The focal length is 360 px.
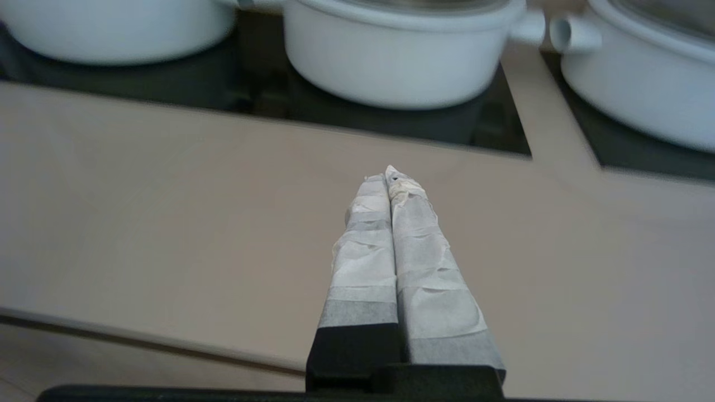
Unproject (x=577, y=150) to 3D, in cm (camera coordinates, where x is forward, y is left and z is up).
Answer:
(43.7, -26.7, 6.4)

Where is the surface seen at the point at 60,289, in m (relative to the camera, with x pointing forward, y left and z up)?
(0.266, 0.224, -0.065)

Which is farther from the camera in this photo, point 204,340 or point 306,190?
point 306,190

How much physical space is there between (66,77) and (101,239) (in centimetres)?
28.5

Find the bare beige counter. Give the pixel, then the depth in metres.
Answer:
[167, 223], 0.318 metres

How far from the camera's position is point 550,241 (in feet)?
1.108

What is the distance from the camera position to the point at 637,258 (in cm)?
33.1

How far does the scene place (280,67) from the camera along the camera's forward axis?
1.681 feet

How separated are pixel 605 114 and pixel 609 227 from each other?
224mm

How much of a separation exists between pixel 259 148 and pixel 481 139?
0.262 m

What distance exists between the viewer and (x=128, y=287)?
0.274 metres

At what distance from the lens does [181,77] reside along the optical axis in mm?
477

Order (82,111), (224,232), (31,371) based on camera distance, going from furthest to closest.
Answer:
(82,111)
(224,232)
(31,371)

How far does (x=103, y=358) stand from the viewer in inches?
9.56

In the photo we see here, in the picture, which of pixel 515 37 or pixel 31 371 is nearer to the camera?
pixel 31 371

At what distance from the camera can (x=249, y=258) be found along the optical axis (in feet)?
0.986

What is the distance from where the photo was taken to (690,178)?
0.413 meters

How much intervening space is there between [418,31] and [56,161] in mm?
394
